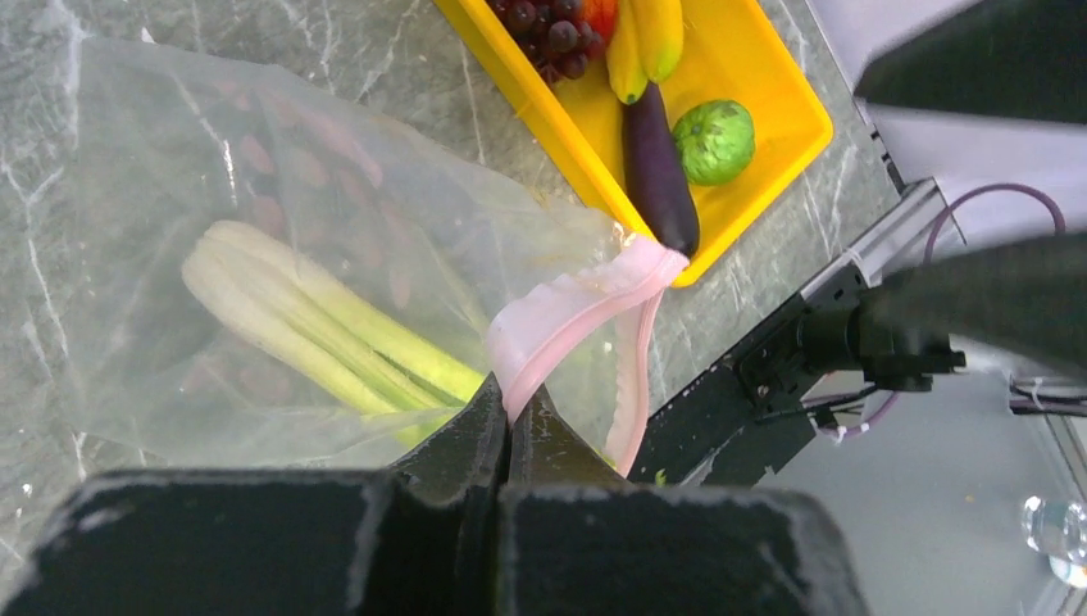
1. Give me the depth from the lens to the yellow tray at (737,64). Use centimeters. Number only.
52.2
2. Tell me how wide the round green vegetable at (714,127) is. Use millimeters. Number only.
60
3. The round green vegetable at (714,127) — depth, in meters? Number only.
0.453
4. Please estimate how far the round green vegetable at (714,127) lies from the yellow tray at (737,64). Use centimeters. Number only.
11.6
